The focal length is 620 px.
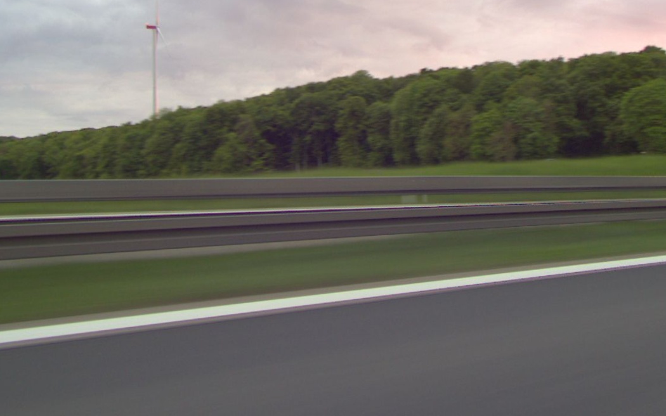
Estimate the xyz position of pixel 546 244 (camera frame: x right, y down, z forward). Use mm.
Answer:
(3335, 535, 9923)

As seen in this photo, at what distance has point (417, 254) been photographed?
8.56 meters

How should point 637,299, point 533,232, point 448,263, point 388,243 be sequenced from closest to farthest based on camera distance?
point 637,299
point 448,263
point 388,243
point 533,232

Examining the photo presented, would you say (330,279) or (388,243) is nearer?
(330,279)

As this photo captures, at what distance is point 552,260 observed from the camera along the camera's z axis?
8854 millimetres

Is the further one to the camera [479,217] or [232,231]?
[479,217]

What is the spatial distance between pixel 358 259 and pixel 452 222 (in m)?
1.46

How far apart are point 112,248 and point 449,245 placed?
4784 millimetres

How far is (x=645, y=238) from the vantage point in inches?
415

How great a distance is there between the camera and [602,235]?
34.6 feet

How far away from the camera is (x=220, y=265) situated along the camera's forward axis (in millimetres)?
7374

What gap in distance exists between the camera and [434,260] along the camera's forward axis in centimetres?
827

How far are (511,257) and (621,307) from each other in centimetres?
248

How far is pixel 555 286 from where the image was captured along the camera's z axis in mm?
7173

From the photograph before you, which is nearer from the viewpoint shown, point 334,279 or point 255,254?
point 334,279

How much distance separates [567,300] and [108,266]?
5.21 meters

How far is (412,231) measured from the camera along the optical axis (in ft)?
27.1

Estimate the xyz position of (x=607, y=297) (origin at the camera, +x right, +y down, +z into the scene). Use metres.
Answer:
(2.91, 0.90, 6.79)

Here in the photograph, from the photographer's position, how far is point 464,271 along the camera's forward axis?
788cm

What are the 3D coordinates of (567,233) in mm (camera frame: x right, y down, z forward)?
(4120, 406, 11147)

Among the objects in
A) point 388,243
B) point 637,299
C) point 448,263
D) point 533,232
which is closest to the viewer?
point 637,299

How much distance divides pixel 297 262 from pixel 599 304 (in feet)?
11.3

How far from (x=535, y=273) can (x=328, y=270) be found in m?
2.64
